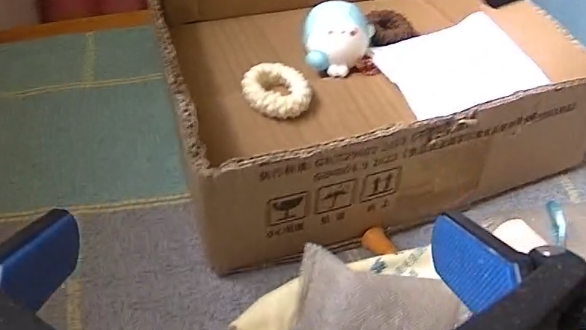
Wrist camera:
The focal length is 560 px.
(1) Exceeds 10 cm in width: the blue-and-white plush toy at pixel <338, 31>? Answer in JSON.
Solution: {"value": false}
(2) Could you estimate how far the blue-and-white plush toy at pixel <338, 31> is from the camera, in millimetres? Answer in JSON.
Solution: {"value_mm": 369}
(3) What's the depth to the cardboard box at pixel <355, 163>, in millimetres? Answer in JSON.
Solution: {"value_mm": 247}
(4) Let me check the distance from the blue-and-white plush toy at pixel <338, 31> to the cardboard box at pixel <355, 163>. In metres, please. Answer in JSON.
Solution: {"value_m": 0.141}
